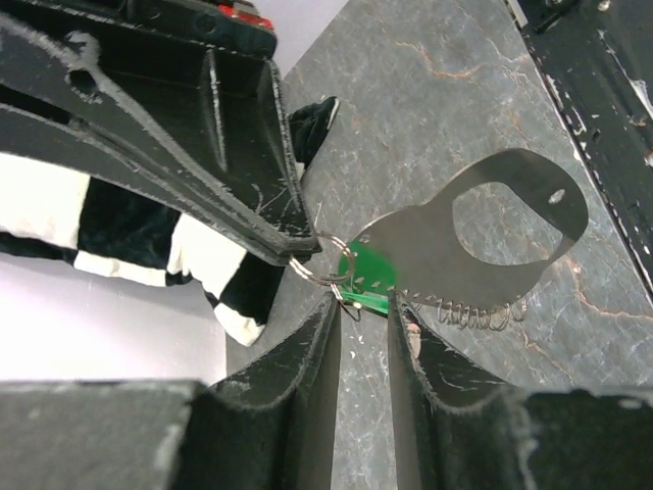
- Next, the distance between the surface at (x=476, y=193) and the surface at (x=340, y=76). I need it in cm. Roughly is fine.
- 39 centimeters
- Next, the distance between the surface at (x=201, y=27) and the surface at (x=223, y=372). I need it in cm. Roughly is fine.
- 80 centimeters
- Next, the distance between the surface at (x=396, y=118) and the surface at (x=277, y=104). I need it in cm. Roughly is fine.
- 48 centimeters
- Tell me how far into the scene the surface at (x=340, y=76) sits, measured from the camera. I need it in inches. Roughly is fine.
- 30 inches
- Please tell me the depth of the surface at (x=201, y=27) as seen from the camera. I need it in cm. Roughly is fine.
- 16 centimeters
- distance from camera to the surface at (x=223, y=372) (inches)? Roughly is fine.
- 35 inches
